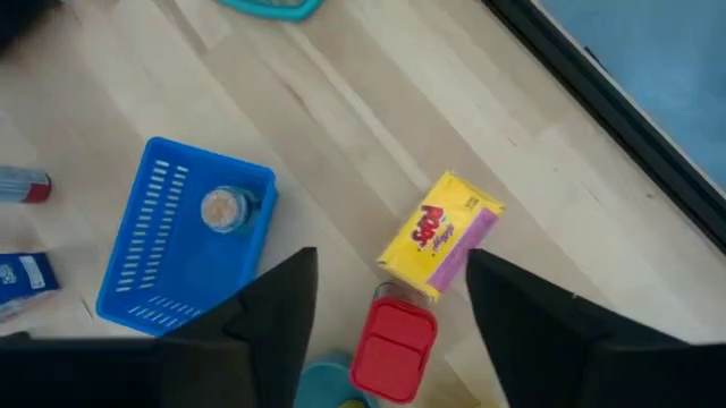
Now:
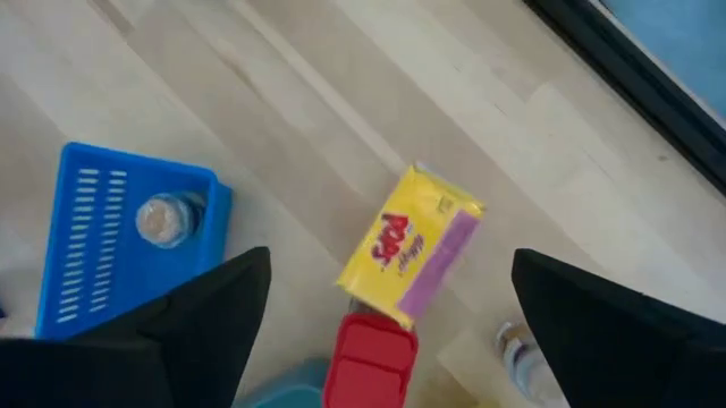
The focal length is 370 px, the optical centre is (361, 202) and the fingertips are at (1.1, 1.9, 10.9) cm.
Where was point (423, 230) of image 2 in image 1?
[454, 220]
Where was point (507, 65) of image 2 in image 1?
[521, 108]
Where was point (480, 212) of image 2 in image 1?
[499, 210]
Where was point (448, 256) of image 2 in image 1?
[472, 243]
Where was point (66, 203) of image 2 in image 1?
[141, 187]
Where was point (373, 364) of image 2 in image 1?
[398, 342]
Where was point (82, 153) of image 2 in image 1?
[162, 147]
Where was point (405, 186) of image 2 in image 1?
[441, 185]
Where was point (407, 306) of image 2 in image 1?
[437, 283]
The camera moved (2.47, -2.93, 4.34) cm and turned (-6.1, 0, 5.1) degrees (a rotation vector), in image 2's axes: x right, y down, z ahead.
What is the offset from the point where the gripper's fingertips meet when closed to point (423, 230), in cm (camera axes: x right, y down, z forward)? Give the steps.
Same point in image 1: (454, 220)
Lens distortion: small
Without the rotation = (454, 220) rotated by (6.1, 0, -5.1) degrees = (454, 172)
Shift in y = 172 − 230 = -58 px
Pixels from centre = 172 − 202 = -30 px
Depth = (focal length × move down − pixels from centre × move ahead) ÷ shift = (370 × (-2.93) − (-30) × 4.34) ÷ (-58) = (-1084.1 − (-130.2)) ÷ (-58) = -953.9 ÷ (-58) = 16.4 cm
Right of the camera = (x − centre x) × depth ÷ focal length = (423 − 361) × 16.4 ÷ 370 = 2.7 cm
Down from the camera = (y − centre y) × depth ÷ focal length = (230 − 202) × 16.4 ÷ 370 = 1.2 cm
Offset = (right, down, depth) − fingertips = (2.7, 1.2, 16.4) − (1.1, 1.9, 10.9) = (1.6, -0.7, 5.5) cm
If I closed now, would that point be between the fingertips? no
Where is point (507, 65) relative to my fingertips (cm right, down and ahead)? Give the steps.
Same point in image 1: (521, 108)
Lens distortion: small
Without the rotation = (521, 108) rotated by (6.1, 0, -5.1) degrees = (516, 50)
Shift in y = 50 − 65 = -15 px
Pixels from centre = 50 − 202 = -152 px
Depth = (focal length × move down − pixels from centre × move ahead) ÷ shift = (370 × (-2.93) − (-152) × 4.34) ÷ (-15) = (-1084.1 − (-659.68)) ÷ (-15) = -424.42 ÷ (-15) = 28.3 cm
Right of the camera ≈ 11.3 cm
Down from the camera ≈ -10.6 cm
Offset = (right, down, depth) − fingertips = (11.3, -10.6, 28.3) − (1.1, 1.9, 10.9) = (10.2, -12.5, 17.4) cm
If I closed now, would that point be between the fingertips? no
